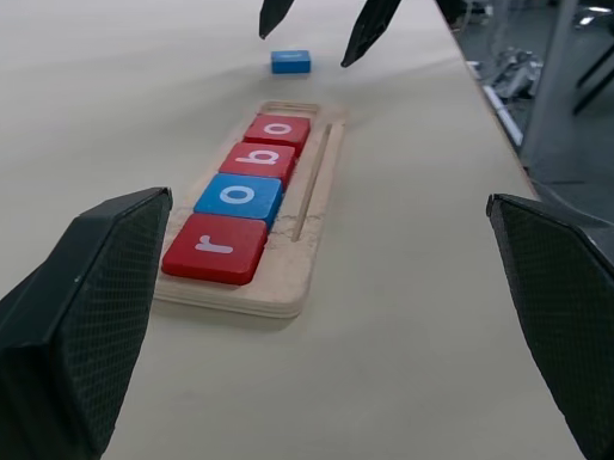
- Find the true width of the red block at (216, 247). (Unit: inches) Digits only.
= 1.2
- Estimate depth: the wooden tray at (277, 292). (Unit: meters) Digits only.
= 0.151
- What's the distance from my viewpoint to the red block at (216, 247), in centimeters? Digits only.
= 16.2
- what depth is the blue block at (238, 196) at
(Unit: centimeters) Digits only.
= 18.9
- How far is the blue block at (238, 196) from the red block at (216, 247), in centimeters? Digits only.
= 3.2
